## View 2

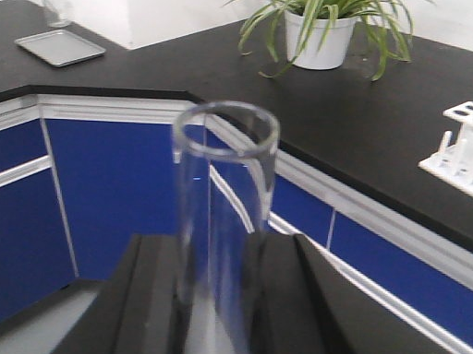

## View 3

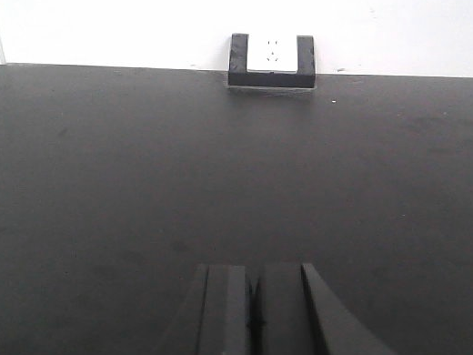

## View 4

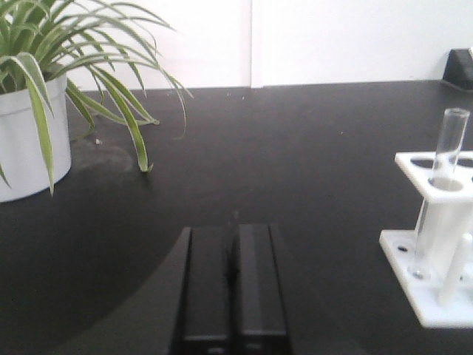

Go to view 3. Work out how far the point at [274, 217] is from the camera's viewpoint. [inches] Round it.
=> 17
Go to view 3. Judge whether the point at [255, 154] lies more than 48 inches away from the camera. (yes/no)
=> No
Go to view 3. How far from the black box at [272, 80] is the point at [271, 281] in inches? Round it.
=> 27
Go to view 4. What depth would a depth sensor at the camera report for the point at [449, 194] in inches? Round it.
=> 10
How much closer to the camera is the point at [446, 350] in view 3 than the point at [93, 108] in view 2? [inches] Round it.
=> 30
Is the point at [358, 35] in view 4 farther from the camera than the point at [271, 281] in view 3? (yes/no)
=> Yes
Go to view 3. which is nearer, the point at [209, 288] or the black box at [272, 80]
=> point at [209, 288]
